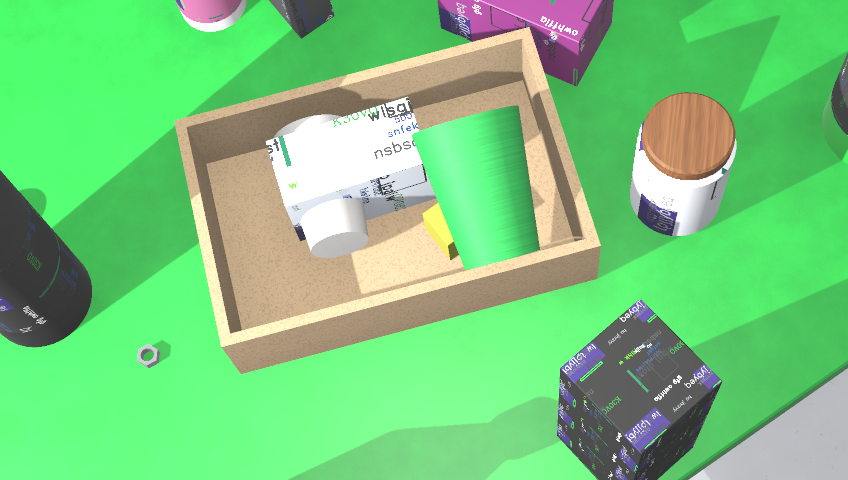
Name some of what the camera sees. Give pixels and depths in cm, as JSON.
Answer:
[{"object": "nut", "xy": [144, 351], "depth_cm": 113.8}]

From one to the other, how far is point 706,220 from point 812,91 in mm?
160

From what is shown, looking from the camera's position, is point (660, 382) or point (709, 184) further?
point (709, 184)

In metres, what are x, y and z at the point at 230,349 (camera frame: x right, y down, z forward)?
(-0.149, 0.084, 1.069)

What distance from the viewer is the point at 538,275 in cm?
109.2

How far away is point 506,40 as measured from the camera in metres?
1.14

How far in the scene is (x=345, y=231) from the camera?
1103mm

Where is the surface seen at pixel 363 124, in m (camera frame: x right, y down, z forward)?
(-0.048, -0.093, 1.115)

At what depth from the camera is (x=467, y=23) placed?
3.927 feet

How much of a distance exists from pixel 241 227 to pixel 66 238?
15.1 centimetres

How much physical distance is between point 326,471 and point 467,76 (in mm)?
348

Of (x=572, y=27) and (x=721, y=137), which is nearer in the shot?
(x=721, y=137)

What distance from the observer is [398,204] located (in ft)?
3.79

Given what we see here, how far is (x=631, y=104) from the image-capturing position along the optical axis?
3.905 ft

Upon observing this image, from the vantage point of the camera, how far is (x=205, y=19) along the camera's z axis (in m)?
1.23

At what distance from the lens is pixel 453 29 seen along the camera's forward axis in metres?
1.22

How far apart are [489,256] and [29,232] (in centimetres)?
34.1
